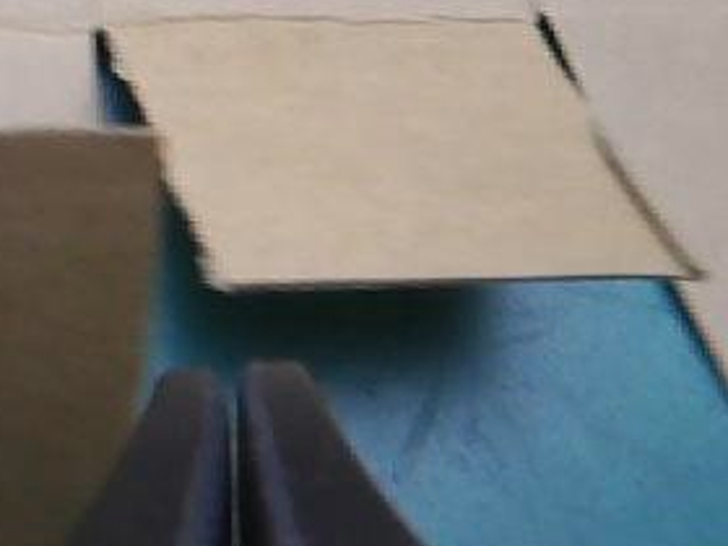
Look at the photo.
estimated depth of the surface at 258,380 (cm): 11.3
the surface at 115,412 depth (cm): 22.6
camera range gap the surface at 196,102 over the surface at 120,175 (cm): 5.8
the surface at 713,388 range from camera (cm): 27.6
which farther the surface at 721,94 vs the surface at 131,534: surface at 721,94
the surface at 713,388 to the surface at 258,380 straight line (cm): 18.2
true distance the surface at 721,94 to the surface at 196,102 (cm): 11.8
